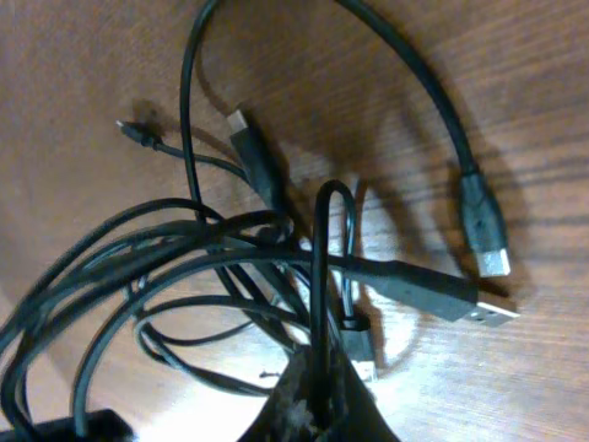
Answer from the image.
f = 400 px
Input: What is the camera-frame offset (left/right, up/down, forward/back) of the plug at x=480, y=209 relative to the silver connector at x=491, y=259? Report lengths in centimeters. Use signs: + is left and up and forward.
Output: (0.6, 1.4, -0.8)
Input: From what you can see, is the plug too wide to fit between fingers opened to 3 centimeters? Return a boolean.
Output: False
